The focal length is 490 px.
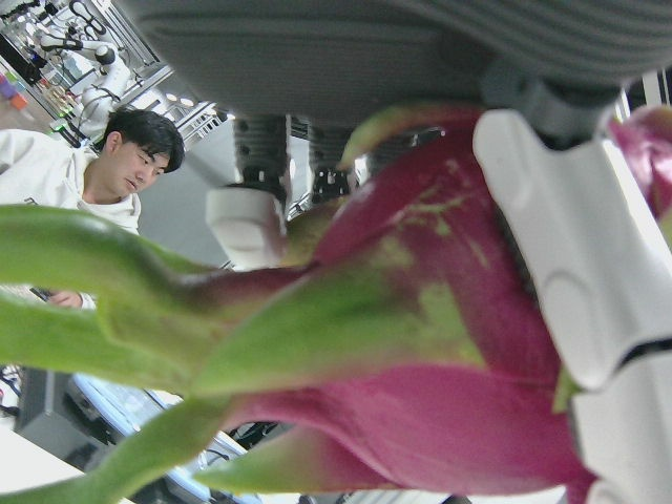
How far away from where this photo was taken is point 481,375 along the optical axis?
90mm

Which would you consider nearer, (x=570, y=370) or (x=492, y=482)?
(x=570, y=370)

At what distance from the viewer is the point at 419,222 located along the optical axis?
9.2cm

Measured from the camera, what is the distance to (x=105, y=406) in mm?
721

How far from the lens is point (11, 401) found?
0.702 m

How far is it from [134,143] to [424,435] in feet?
4.425

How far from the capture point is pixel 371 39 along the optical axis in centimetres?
7.5

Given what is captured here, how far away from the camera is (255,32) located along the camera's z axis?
0.079 m

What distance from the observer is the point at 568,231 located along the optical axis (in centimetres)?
6.8

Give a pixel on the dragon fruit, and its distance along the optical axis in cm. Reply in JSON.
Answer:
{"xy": [419, 347], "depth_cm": 9.1}

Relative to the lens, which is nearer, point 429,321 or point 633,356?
point 633,356

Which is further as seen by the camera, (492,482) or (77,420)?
(77,420)

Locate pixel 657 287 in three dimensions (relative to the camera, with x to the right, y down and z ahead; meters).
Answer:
(0.042, 0.005, 0.064)

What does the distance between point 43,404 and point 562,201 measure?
76.7 cm

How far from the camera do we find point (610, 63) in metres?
0.065

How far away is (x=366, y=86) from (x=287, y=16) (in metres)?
0.019

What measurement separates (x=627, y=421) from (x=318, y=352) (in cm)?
5.1

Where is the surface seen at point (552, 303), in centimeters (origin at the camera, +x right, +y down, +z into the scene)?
(3.1, 0.8, 7.0)
